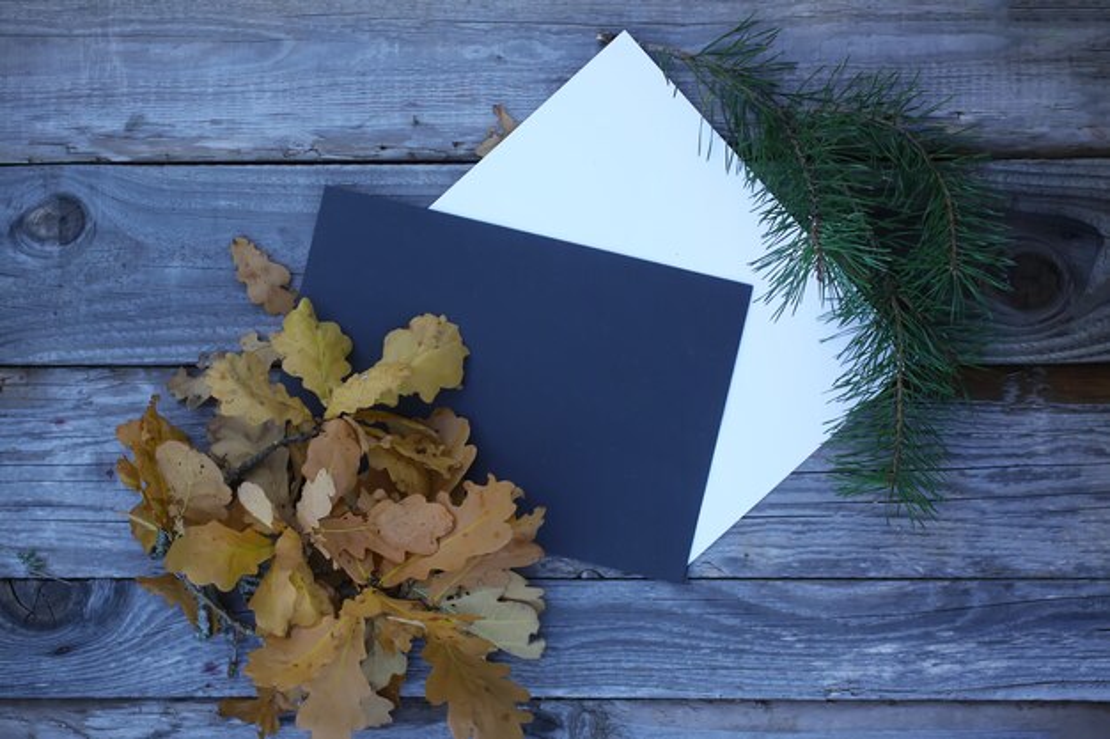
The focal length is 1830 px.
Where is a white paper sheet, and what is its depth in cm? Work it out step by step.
Location: (671, 218)
Edge pixels: (561, 91), (805, 456)
Size in pixels = sqrt((805 - 561)**2 + (456 - 91)**2) = 439 px
Real size ~ 29.3 cm
Distance = focal length * real size / size in pixels = 1830 * 29.3 / 439 = 122.1 cm
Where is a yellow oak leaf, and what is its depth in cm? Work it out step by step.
Location: (467, 530)
Edge pixels: (385, 585), (516, 488)
Size in pixels = sqrt((516 - 385)**2 + (585 - 488)**2) = 163 px
Real size ~ 10.3 cm
Distance = focal length * real size / size in pixels = 1830 * 10.3 / 163 = 115.6 cm
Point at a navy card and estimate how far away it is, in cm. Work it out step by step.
Location: (554, 365)
Edge pixels: (323, 199), (706, 475)
Size in pixels = sqrt((706 - 323)**2 + (475 - 199)**2) = 472 px
Real size ~ 31.5 cm
Distance = focal length * real size / size in pixels = 1830 * 31.5 / 472 = 122.1 cm
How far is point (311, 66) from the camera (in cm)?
123.1
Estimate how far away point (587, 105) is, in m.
1.22
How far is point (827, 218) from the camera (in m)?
1.16
